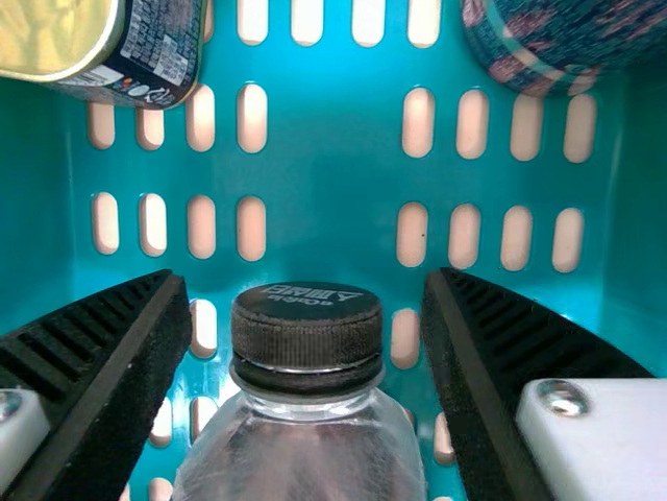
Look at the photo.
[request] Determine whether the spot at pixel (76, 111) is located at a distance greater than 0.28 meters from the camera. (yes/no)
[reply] No
